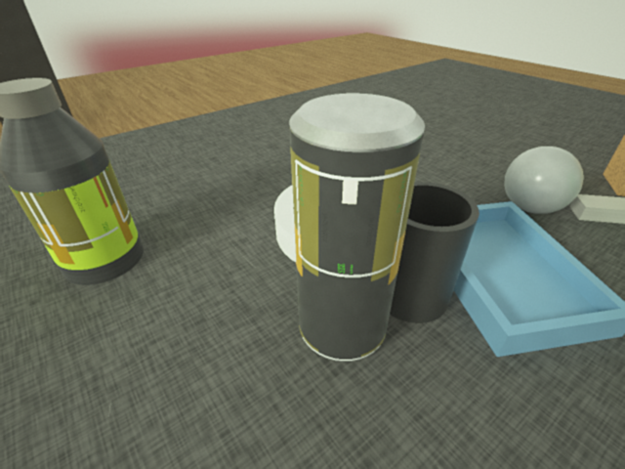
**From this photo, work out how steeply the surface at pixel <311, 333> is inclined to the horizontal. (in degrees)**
roughly 90 deg

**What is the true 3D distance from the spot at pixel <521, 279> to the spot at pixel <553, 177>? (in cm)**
roughly 9.5 cm

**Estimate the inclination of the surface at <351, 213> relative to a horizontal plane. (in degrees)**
roughly 90 deg

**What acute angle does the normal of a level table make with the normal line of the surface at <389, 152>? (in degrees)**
roughly 88 deg

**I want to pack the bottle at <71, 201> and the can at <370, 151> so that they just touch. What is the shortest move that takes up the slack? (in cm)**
roughly 13.5 cm

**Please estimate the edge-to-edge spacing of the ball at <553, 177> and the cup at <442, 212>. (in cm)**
roughly 11.3 cm

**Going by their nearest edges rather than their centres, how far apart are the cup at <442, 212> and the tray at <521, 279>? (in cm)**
roughly 0.5 cm

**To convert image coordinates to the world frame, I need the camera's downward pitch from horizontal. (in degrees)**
roughly 38 deg

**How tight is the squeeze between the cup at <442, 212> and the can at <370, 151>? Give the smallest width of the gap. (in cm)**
roughly 0.4 cm

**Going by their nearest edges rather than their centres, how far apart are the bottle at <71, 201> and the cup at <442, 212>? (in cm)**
roughly 17.7 cm

